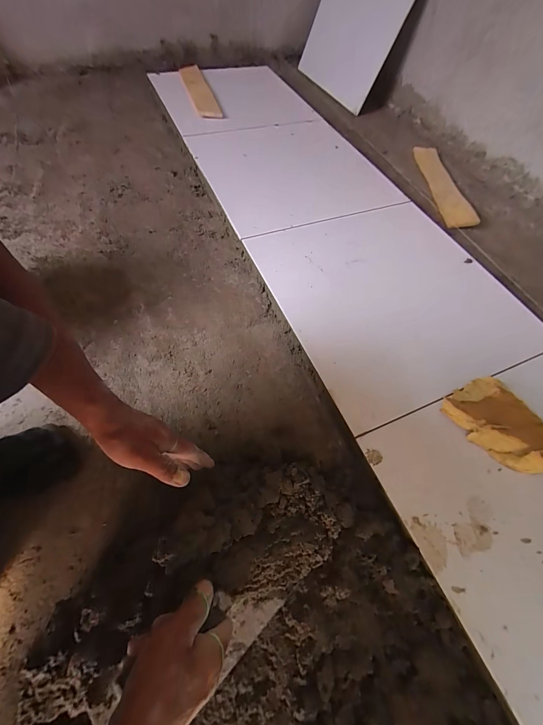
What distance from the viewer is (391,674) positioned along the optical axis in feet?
1.167

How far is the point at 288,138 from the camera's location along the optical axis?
3.278ft

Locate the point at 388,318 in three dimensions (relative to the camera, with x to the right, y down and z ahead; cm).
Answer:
(25.9, -10.0, 68.0)

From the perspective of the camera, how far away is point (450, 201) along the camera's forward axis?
0.897m

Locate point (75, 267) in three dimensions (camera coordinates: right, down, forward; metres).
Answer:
(-0.439, -0.214, 0.673)

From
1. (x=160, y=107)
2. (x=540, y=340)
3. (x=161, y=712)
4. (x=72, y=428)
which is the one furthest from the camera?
(x=160, y=107)

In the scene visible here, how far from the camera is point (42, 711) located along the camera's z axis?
30.1 centimetres

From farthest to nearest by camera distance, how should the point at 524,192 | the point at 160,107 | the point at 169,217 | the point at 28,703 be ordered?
1. the point at 160,107
2. the point at 524,192
3. the point at 169,217
4. the point at 28,703

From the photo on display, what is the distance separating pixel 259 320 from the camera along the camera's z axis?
626mm

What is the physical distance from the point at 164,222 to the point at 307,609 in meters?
0.828

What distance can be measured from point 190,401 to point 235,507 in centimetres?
20.6

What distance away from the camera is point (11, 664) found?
0.344m

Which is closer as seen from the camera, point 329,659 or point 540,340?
point 329,659

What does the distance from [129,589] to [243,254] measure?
0.638 metres

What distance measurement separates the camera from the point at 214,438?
492mm

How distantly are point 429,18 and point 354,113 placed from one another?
325 mm

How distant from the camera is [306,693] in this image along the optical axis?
0.323 m

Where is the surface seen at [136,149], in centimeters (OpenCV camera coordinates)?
(-44.7, -70.6, 99.1)

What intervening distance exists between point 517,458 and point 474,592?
196 millimetres

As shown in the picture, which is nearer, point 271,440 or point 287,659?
point 287,659

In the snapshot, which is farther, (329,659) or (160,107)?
(160,107)

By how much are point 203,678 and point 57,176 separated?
117.6 centimetres

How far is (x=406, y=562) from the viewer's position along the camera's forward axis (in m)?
0.408
